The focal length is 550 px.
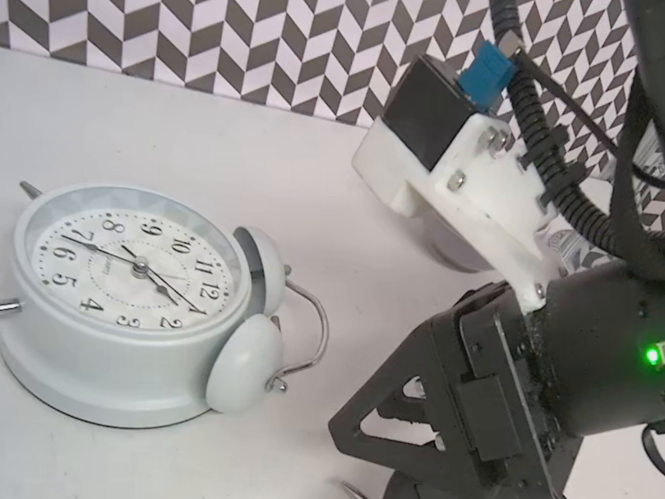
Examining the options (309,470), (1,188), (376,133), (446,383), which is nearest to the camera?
(446,383)

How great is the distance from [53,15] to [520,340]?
44.7 cm

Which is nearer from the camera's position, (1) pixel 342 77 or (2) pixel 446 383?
(2) pixel 446 383

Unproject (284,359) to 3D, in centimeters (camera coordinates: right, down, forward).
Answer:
(-2.8, 6.5, 33.4)

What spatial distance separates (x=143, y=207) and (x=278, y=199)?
0.517ft

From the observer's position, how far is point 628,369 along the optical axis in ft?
0.57

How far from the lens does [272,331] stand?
29.2 centimetres

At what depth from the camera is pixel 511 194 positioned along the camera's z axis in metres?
0.20

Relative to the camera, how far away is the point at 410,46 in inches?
24.34

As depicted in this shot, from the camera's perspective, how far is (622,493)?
358 millimetres

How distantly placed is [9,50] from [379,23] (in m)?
0.32

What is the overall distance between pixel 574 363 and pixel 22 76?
1.441ft

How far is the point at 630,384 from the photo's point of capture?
174 mm

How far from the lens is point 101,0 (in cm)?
49.0

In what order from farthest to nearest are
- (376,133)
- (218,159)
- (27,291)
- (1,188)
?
(218,159) → (1,188) → (27,291) → (376,133)

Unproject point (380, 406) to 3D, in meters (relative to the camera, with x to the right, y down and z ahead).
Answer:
(0.022, 0.065, 0.233)

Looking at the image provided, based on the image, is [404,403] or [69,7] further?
[69,7]

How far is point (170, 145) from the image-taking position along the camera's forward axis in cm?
46.3

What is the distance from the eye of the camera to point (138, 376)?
26.3 centimetres

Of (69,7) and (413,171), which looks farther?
(69,7)

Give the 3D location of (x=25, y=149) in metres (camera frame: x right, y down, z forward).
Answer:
(-0.198, -0.056, 0.396)

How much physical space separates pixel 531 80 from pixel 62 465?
0.24m

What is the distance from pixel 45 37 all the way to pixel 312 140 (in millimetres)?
226
